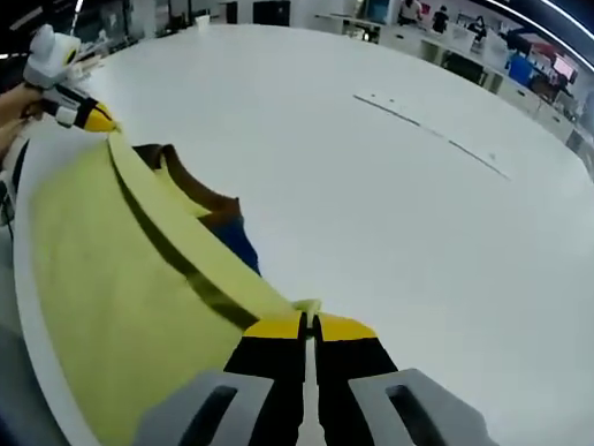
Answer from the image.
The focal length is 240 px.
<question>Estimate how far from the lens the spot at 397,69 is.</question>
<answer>51.3 cm</answer>
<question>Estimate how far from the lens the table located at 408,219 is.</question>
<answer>20.6 cm</answer>
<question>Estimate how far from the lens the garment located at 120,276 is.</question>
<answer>15.4 cm</answer>
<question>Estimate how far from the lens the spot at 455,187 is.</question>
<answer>23.7 cm</answer>
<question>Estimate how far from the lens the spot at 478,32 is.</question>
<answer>278.5 cm</answer>
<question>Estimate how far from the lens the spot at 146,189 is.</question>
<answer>19.8 cm</answer>
